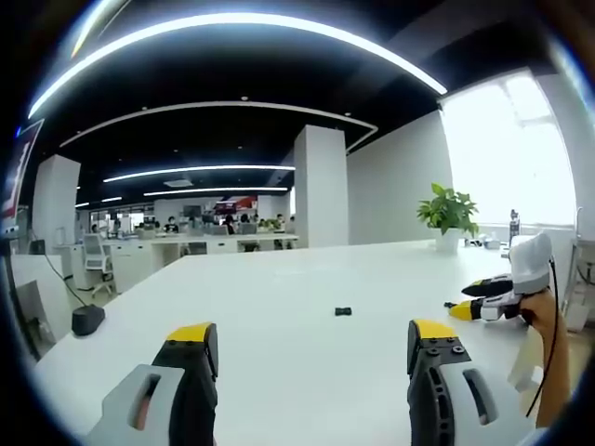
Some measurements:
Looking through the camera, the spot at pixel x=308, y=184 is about 338.4 cm away.
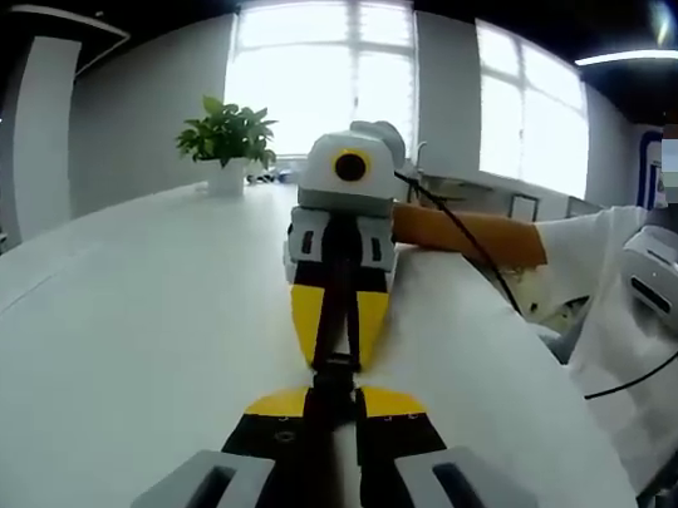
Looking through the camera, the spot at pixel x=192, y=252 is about 29.9 cm away.
